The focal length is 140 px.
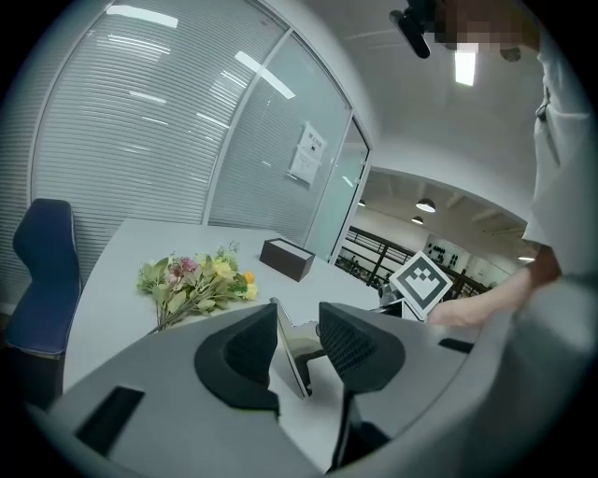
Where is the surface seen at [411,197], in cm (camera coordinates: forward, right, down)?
(376.7, 365.9, -130.9)

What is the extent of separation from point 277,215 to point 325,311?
1.139 metres

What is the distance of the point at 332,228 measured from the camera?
212.2 cm

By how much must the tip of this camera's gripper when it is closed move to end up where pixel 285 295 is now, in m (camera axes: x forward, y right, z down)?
(0.325, -0.050, 0.134)

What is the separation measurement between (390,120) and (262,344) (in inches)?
137.49

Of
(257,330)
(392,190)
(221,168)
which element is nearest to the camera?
(257,330)

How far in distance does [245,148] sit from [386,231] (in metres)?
5.446

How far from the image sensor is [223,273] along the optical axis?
287 millimetres

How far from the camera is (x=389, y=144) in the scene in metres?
2.014

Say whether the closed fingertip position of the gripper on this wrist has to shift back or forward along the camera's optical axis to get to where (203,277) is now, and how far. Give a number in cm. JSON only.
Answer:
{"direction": "forward", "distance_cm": 15.9}

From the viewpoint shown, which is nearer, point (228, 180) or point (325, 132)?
point (228, 180)

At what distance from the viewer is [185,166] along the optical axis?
0.578 metres

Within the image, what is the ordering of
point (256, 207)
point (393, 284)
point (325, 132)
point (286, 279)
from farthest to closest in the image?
point (325, 132) → point (256, 207) → point (286, 279) → point (393, 284)

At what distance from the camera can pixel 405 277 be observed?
149mm

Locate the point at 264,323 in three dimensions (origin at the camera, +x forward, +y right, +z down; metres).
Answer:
(0.083, -0.022, 0.056)

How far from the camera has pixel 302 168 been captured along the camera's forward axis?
115.9 centimetres

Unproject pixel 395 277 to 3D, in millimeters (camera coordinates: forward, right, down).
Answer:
(155, 123, 51)

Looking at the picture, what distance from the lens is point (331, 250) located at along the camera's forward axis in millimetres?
2438

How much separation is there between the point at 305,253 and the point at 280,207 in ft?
2.239

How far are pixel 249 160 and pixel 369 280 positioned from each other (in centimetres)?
238.9

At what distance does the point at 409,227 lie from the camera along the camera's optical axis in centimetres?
437.2

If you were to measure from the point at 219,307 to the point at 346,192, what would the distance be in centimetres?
214.7

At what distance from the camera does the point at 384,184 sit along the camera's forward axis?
396.8 cm

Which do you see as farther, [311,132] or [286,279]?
[311,132]

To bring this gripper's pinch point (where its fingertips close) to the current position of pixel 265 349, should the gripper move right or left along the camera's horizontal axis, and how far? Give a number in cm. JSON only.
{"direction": "left", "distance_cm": 3.1}

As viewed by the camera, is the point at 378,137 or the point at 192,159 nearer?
the point at 192,159

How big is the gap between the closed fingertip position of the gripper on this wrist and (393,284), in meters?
0.120
